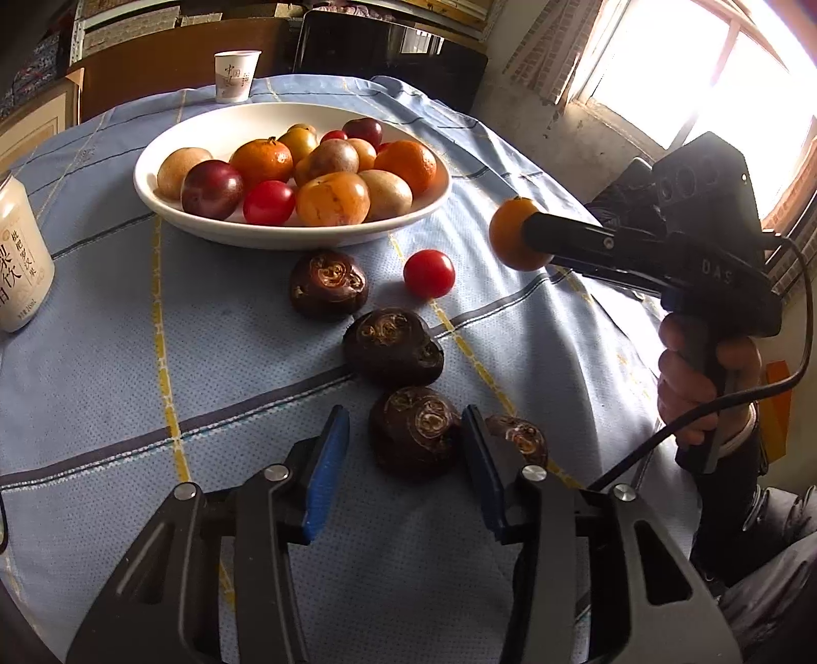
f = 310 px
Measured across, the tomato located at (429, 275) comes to 3 centimeters.
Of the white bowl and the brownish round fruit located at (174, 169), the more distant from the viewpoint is the white bowl.
